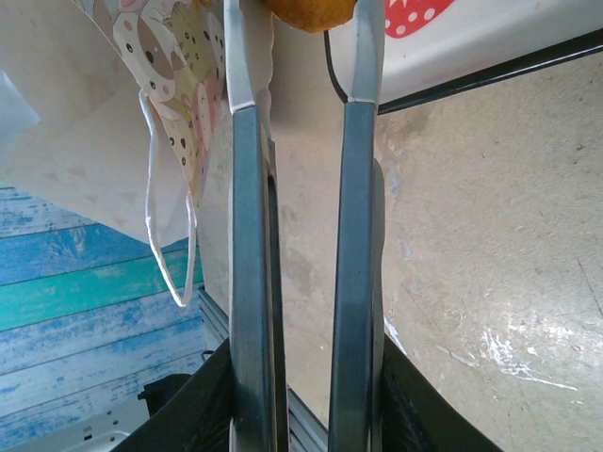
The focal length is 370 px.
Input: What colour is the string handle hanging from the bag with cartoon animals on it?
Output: White
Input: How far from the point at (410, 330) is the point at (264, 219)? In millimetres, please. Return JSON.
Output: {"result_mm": 183}
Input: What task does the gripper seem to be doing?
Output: Picking up or moving an object
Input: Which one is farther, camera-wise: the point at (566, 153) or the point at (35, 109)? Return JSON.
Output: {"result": "point at (35, 109)"}
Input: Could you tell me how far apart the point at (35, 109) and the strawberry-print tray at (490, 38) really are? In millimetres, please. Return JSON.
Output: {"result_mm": 306}
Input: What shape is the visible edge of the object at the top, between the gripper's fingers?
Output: Its visible edge is rounded.
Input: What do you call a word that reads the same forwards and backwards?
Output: A palindrome
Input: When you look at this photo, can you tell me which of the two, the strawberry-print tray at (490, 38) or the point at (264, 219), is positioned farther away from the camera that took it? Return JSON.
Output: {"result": "strawberry-print tray at (490, 38)"}
